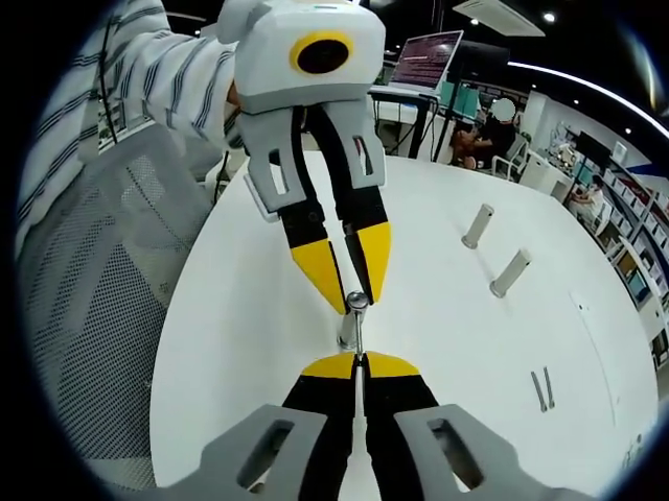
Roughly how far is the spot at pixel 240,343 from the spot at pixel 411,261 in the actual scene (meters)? About 0.195 m.
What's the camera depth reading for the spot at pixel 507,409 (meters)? Close to 0.125 m.
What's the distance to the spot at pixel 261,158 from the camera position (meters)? It's 0.103 m away.
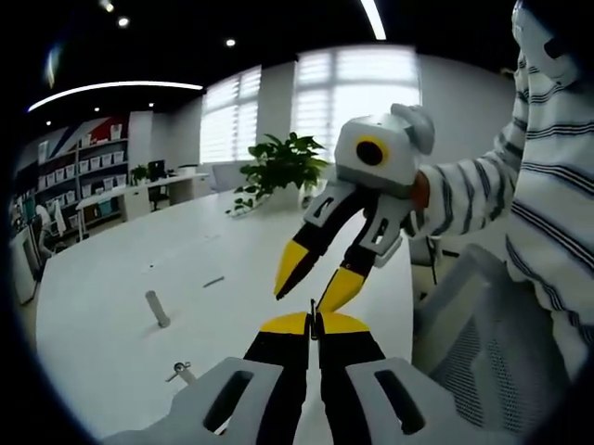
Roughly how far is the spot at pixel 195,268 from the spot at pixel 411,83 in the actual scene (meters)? About 2.704 m.
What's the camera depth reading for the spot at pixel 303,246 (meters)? Close to 0.163 m.
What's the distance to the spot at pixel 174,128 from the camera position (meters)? It's 3.861 m away.
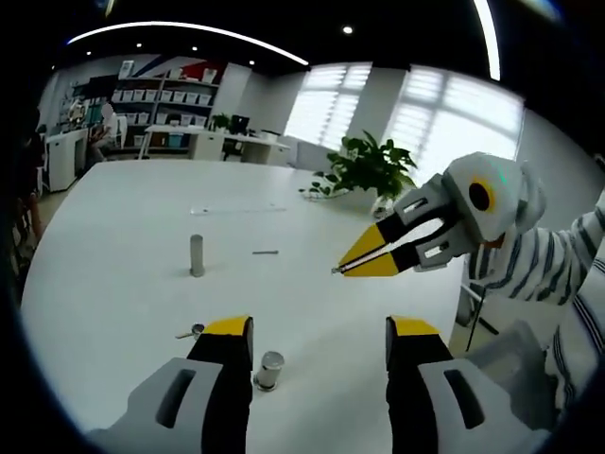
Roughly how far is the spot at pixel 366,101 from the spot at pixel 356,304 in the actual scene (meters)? About 3.067 m.
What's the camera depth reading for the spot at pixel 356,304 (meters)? Close to 0.338 m.
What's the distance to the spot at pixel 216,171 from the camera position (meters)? It's 0.755 m away.
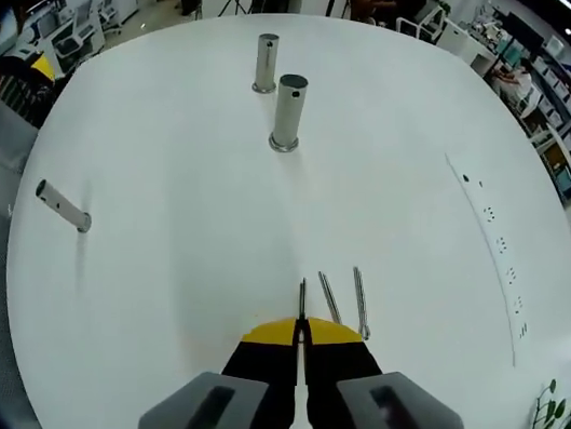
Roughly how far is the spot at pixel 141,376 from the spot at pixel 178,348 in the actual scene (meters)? About 0.041 m.
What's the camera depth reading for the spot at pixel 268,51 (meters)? Close to 0.175 m.
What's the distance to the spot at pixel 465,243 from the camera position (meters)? It's 0.175 m away.
